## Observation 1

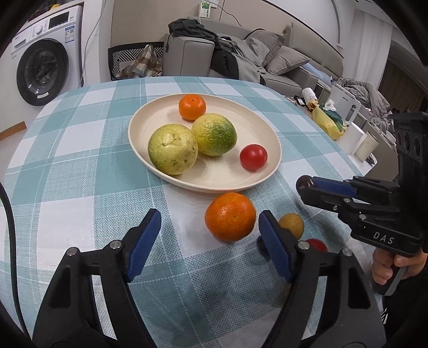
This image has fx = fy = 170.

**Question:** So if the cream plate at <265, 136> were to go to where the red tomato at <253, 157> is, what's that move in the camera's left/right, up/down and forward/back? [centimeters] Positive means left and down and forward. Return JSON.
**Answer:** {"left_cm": 3.4, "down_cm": 3.5, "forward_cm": -5.5}

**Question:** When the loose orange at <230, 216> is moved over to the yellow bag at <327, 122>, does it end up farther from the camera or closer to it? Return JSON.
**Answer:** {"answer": "farther"}

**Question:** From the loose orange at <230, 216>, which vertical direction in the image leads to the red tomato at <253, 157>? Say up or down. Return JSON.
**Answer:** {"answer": "up"}

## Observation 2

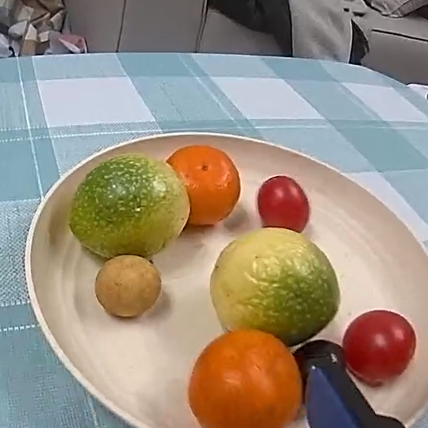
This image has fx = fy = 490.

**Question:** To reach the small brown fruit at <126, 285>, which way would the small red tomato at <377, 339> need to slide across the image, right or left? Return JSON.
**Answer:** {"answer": "left"}

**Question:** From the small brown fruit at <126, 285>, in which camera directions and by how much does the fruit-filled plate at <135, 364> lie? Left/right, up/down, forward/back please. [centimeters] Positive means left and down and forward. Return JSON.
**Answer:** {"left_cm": -0.3, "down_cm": 3.1, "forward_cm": -0.3}

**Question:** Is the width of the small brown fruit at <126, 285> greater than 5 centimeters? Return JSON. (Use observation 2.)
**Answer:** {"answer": false}

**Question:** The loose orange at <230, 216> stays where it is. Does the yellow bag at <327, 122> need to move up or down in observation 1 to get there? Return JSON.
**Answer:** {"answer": "down"}

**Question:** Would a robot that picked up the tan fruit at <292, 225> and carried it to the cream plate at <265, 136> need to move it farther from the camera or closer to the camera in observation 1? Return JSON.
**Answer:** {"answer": "farther"}

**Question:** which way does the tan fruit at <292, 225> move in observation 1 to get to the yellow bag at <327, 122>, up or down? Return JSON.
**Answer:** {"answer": "up"}

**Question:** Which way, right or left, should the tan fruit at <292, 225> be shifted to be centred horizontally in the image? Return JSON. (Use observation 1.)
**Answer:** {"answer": "left"}

